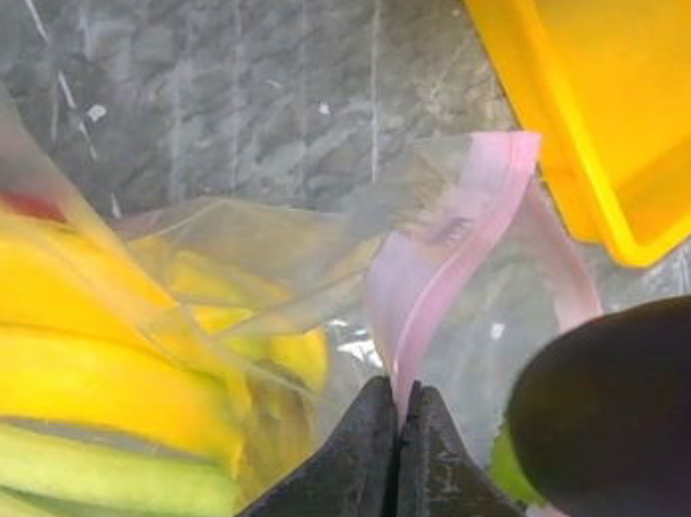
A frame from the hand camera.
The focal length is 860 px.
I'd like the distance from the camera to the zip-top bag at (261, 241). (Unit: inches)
17.1 inches
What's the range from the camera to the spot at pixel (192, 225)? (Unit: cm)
42.3 centimeters
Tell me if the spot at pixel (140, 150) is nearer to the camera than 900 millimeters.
yes
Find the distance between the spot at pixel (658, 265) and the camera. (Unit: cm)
54.8 centimeters
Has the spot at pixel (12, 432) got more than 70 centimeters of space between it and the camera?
no
